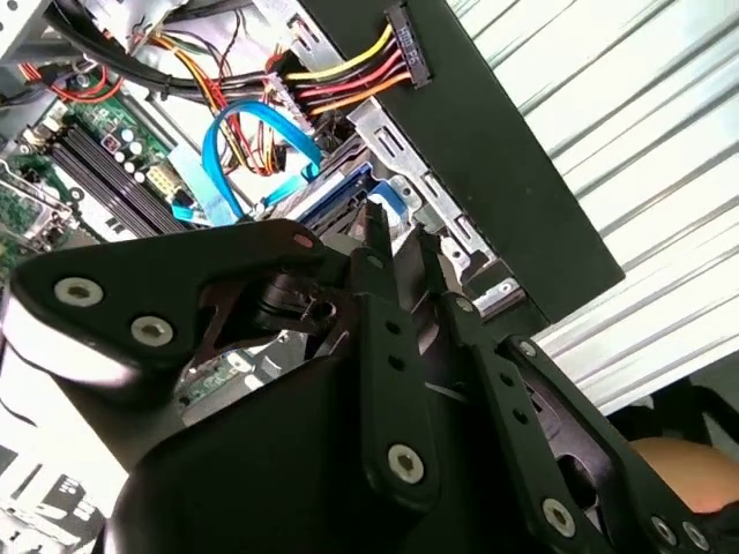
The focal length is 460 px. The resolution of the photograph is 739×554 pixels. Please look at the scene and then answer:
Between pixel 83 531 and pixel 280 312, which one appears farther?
pixel 83 531

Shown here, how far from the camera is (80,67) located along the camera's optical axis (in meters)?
0.289

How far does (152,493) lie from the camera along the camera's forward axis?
0.053m

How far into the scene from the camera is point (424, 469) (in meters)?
0.065

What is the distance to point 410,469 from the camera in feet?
0.209

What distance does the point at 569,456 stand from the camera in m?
0.105

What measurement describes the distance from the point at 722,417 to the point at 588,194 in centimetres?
76.6

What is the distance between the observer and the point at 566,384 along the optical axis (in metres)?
0.111

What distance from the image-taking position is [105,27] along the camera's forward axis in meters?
0.254

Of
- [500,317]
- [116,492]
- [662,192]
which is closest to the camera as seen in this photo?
[116,492]

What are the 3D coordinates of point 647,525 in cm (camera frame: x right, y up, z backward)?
(4.9, -4.4, -8.0)

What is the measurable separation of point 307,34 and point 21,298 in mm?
128

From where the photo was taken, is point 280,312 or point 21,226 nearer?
point 280,312

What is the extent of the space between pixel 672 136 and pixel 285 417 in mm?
363

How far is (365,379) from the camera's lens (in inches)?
3.00

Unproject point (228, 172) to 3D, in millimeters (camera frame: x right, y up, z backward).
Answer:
(-101, 74, -330)

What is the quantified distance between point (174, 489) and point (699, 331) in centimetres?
46.4

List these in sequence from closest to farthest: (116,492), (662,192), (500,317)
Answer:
1. (116,492)
2. (500,317)
3. (662,192)

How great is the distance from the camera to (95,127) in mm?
323

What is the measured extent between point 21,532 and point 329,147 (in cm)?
37.6

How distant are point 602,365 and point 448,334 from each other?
0.367 m

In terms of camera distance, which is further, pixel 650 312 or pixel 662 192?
pixel 650 312

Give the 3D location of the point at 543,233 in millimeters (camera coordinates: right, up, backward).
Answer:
(69, 16, -178)
